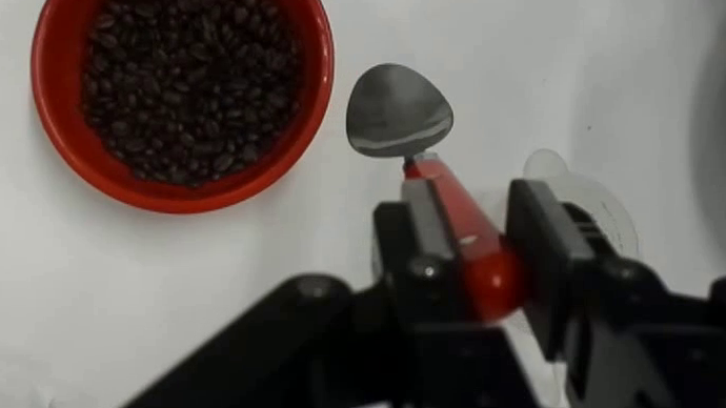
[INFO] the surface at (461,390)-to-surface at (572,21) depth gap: 15.0 inches
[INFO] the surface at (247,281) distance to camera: 18.3 inches
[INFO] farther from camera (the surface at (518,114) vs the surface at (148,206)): the surface at (518,114)
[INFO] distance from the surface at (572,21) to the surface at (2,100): 13.8 inches
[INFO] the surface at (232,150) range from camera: 17.4 inches
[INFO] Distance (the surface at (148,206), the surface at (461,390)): 13.4 inches
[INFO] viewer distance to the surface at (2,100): 17.8 inches
